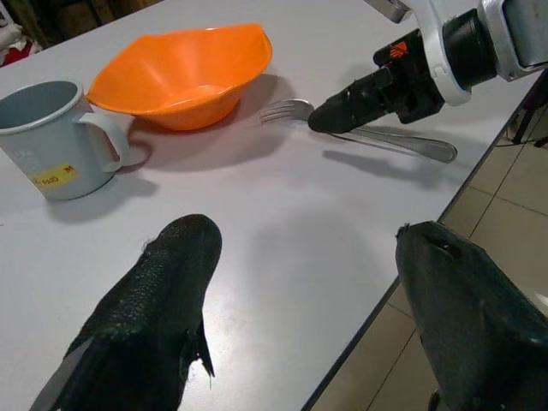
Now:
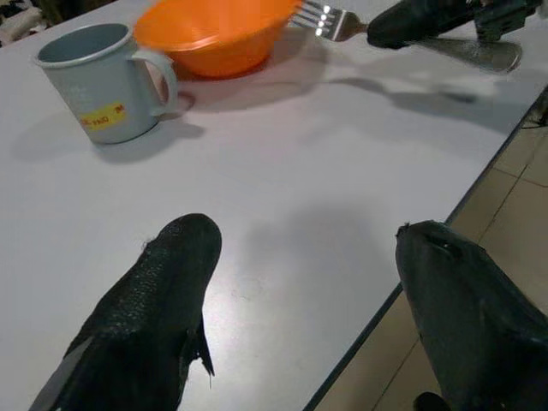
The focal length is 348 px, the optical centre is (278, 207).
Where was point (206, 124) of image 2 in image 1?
[161, 181]
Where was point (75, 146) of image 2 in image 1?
[28, 201]
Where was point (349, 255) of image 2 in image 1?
[285, 333]
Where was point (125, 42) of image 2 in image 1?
[73, 104]
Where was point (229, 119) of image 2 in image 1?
[184, 174]
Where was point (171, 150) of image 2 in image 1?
[123, 208]
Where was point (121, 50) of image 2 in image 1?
[69, 113]
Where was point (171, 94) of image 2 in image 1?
[121, 156]
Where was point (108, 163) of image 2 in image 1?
[59, 222]
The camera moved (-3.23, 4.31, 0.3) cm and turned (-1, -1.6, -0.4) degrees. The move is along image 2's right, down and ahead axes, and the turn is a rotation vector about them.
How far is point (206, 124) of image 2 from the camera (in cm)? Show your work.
Same point in image 1: (161, 181)
Lens distortion: small
Without the rotation = (161, 181) rotated by (1, 1.6, 0.4) degrees = (172, 174)
Parallax in y = 174 - 124 = 50 px
Pixels from centre = 174 - 207 = -33 px
Depth = (focal length * move down - pixels from centre * move ahead) / parallax = (348 * 4.31 - (-33) * 0.3) / 50 = (1499.88 - (-9.9)) / 50 = 1509.78 / 50 = 30.2 cm
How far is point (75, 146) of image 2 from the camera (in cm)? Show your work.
Same point in image 1: (28, 201)
Lens distortion: small
Without the rotation = (28, 201) rotated by (1, 1.6, 0.4) degrees = (42, 193)
Parallax in y = 193 - 146 = 47 px
Pixels from centre = 193 - 207 = -14 px
Depth = (focal length * move down - pixels from centre * move ahead) / parallax = (348 * 4.31 - (-14) * 0.3) / 47 = (1499.88 - (-4.2)) / 47 = 1504.08 / 47 = 32.0 cm
